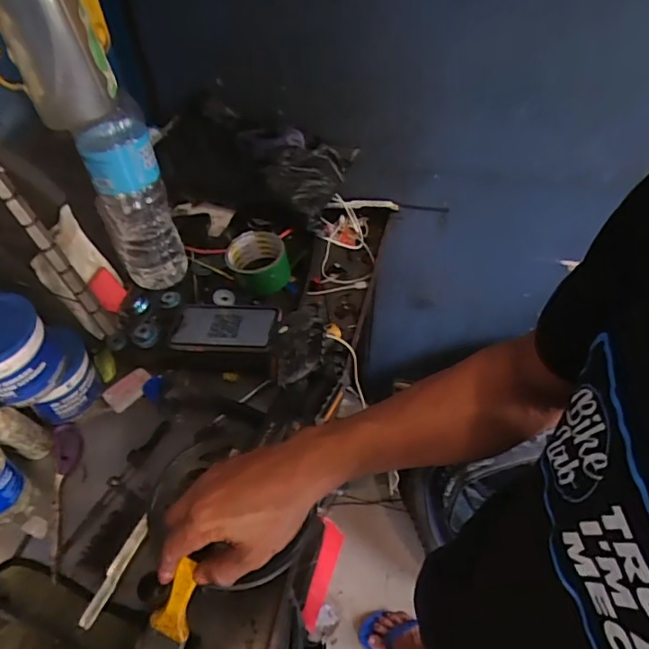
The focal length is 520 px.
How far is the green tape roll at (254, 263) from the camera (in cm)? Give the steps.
Edges: (226, 263), (289, 263)
Physical span across the view ≈ 9.2 cm
Span in pixels = 289 − 226 = 63 px
Depth = focal length × physical span ÷ span in pixels = 520 × 9.2 ÷ 63 = 75.9 cm
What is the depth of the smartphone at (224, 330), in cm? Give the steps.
Edges: (176, 328), (272, 331)
Physical span across the view ≈ 13.2 cm
Span in pixels = √((272 − 176)² + (331 − 328)²) = 96 px
Depth = focal length × physical span ÷ span in pixels = 520 × 13.2 ÷ 96 = 71.5 cm
